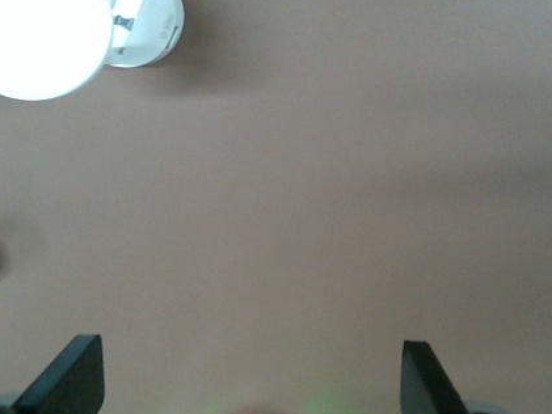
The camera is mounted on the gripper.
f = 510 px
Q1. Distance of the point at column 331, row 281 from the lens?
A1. 661 mm

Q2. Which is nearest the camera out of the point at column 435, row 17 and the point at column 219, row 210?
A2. the point at column 435, row 17

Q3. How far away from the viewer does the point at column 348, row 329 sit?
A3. 683 mm

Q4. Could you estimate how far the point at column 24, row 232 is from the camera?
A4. 673 mm

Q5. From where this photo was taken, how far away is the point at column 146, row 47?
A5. 548 mm

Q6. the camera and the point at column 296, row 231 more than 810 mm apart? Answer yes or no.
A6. no

